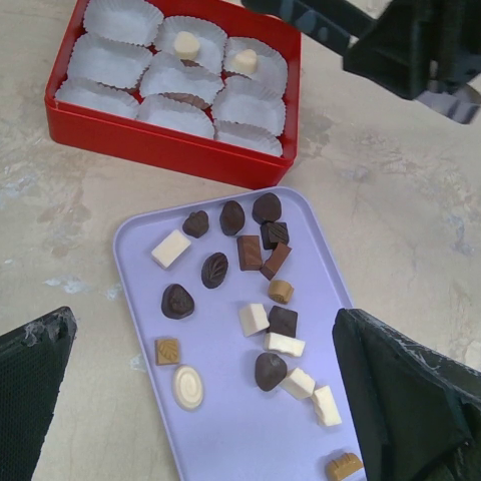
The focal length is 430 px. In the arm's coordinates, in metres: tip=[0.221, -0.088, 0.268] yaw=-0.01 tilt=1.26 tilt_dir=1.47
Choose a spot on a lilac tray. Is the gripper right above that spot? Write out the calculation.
Lilac tray: pixel (252, 436)
Going straight down, the gripper lands at: (145, 389)
Gap right in the picture ≈ 0.098 m
Gap up in the picture ≈ -0.038 m
Picture right, in the arm's axes = (cos(yaw), sin(yaw)) = (cos(-0.01), sin(-0.01)) = (1.000, -0.010)
Picture up, in the arm's axes = (-sin(yaw), cos(yaw)) = (0.010, 1.000)
Move = gap right · picture right + gap up · picture up = 0.098 · (1.000, -0.010) + (-0.038) · (0.010, 1.000) = (0.098, -0.039) m
Target = tip + move = (0.221, -0.088) + (0.098, -0.039) = (0.319, -0.127) m
Length of the move = √(0.098² + (-0.039)²) = 0.105 m
Lined up (within 0.02 m)? 0.105 ≥ 0.02, so no
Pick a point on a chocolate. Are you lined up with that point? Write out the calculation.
Chocolate: pixel (177, 301)
Going straight down, the gripper lands at: (145, 389)
Gap right in the picture ≈ 0.022 m
Gap up in the picture ≈ 0.076 m
Picture right, in the arm's axes = (cos(yaw), sin(yaw)) = (cos(-0.01), sin(-0.01)) = (1.000, -0.010)
Picture up, in the arm's axes = (-sin(yaw), cos(yaw)) = (0.010, 1.000)
Move = gap right · picture right + gap up · picture up = 0.022 · (1.000, -0.010) + 0.076 · (0.010, 1.000) = (0.023, 0.076) m
Target = tip + move = (0.221, -0.088) + (0.023, 0.076) = (0.244, -0.012) m
Length of the move = √(0.023² + 0.076²) = 0.079 m
Lined up (within 0.02 m)? 0.079 ≥ 0.02, so no
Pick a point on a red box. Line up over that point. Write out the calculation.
Red box: pixel (95, 130)
Going straight down, the gripper lands at: (145, 389)
Gap right in the picture ≈ -0.069 m
Gap up in the picture ≈ 0.229 m
Picture right, in the arm's axes = (cos(yaw), sin(yaw)) = (cos(-0.01), sin(-0.01)) = (1.000, -0.010)
Picture up, in the arm's axes = (-sin(yaw), cos(yaw)) = (0.010, 1.000)
Move = gap right · picture right + gap up · picture up = -0.069 · (1.000, -0.010) + 0.229 · (0.010, 1.000) = (-0.067, 0.230) m
Target = tip + move = (0.221, -0.088) + (-0.067, 0.230) = (0.154, 0.142) m
Length of the move = √((-0.067)² + 0.230²) = 0.240 m
Lined up already (within 0.02 m)? 0.240 ≥ 0.02, so no
